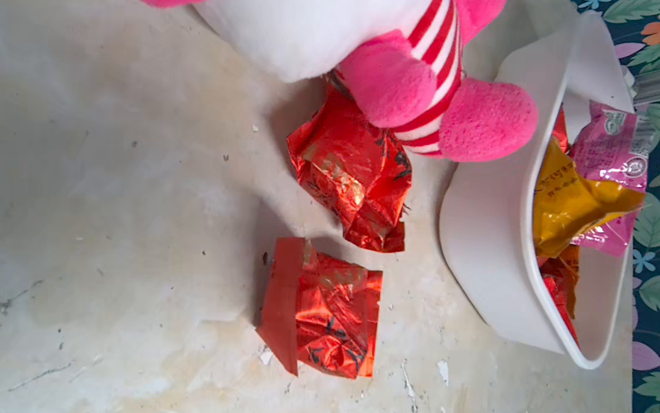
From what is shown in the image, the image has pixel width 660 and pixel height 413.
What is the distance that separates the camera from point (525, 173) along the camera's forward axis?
258mm

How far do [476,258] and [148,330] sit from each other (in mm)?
219

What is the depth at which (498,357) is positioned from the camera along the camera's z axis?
36.5cm

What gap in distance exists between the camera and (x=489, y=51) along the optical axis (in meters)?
0.390

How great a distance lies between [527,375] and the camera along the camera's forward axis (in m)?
0.401

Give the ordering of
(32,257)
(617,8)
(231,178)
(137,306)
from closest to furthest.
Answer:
(32,257) → (137,306) → (231,178) → (617,8)

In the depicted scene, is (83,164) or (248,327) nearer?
(83,164)

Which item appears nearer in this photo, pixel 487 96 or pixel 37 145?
pixel 37 145

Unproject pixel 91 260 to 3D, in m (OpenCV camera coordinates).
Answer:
(-0.094, 0.020, 0.142)

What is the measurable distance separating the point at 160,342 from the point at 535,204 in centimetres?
22.6

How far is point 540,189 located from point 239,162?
182 millimetres

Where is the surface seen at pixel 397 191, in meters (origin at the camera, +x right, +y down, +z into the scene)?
(0.032, -0.007, 0.219)

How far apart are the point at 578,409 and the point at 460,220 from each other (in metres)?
0.325

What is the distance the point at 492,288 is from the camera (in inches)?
11.99

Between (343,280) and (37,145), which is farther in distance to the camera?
(343,280)

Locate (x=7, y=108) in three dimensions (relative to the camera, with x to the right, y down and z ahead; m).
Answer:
(-0.115, -0.033, 0.126)

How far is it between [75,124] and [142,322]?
7.9 cm

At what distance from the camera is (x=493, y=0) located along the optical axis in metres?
0.236

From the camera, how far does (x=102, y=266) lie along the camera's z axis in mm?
145

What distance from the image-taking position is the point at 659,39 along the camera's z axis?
25.92 inches

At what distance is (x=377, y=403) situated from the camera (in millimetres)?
253

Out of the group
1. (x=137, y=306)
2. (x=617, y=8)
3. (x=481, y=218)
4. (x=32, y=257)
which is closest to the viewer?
(x=32, y=257)

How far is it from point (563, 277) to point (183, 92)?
0.945 ft
